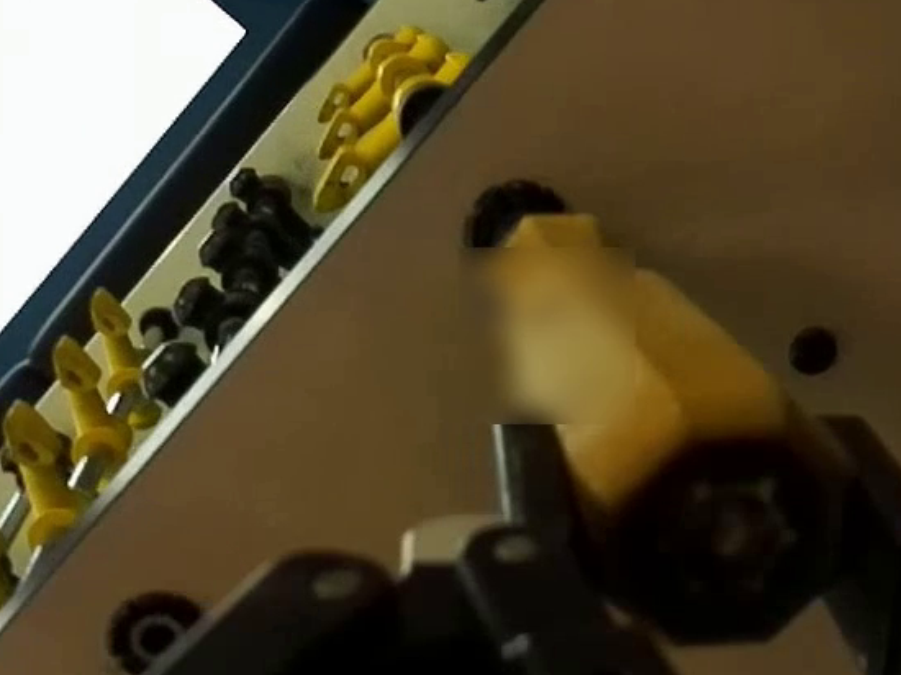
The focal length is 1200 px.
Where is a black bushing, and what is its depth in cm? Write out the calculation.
Pixel: (518, 199)
Edge pixels: (464, 230), (550, 189)
Apparent span = √((550 − 464)² + (230 − 189)²) = 95 px
Actual span ≈ 2.4 cm
Depth = focal length × actual span / apparent span = 1200 × 2.4 / 95 = 30.3 cm
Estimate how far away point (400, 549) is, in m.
0.322
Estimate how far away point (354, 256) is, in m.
0.302
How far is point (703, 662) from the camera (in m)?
0.349
